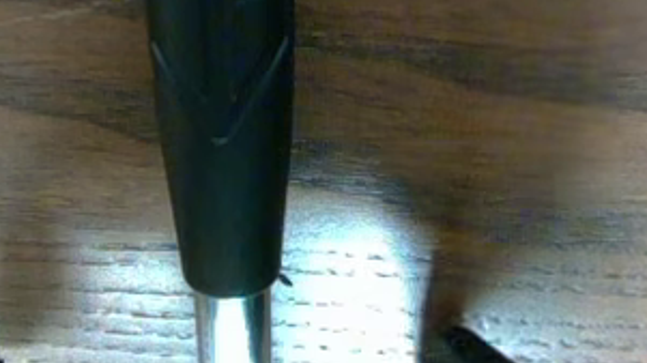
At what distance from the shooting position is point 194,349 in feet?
0.332

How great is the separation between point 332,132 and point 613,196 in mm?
36

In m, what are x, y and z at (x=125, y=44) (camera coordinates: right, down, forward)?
(-0.024, -0.016, 0.080)

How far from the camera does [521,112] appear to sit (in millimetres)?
87

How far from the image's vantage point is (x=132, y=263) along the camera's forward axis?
94 millimetres

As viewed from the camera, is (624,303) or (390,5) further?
(624,303)

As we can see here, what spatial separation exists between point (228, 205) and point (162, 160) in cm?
1.4

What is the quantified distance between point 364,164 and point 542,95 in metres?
0.022

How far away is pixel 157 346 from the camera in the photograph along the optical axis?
0.331 ft

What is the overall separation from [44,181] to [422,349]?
0.186ft

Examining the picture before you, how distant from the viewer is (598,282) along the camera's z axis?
99 mm

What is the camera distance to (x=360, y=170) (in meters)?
0.089

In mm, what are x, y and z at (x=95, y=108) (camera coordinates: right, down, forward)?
(-28, -9, 83)

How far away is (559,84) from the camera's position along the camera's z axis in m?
0.086

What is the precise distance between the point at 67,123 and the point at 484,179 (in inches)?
2.07

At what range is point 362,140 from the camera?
0.087 metres

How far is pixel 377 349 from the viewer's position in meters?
0.102

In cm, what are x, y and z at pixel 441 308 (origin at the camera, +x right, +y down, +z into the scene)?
(1.5, 1.7, 10.0)

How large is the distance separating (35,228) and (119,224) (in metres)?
0.012
